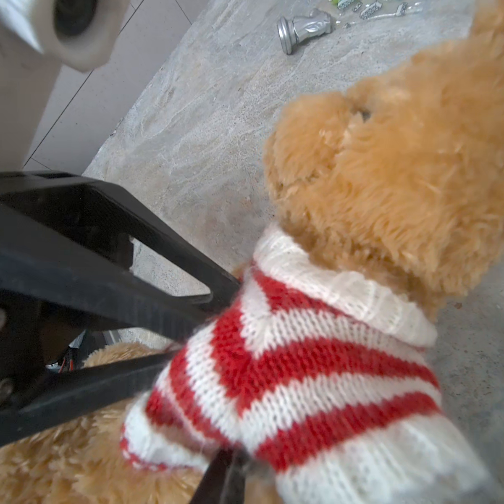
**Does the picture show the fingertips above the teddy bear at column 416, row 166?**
No.

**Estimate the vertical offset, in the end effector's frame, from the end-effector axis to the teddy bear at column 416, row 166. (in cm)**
Move 7.5 centimetres up.

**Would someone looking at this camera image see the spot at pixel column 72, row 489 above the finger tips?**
No.

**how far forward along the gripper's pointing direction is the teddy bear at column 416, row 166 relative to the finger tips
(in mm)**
27 millimetres along the approach axis.

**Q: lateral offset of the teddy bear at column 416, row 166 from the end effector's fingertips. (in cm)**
Just about 4.5 centimetres to the right.

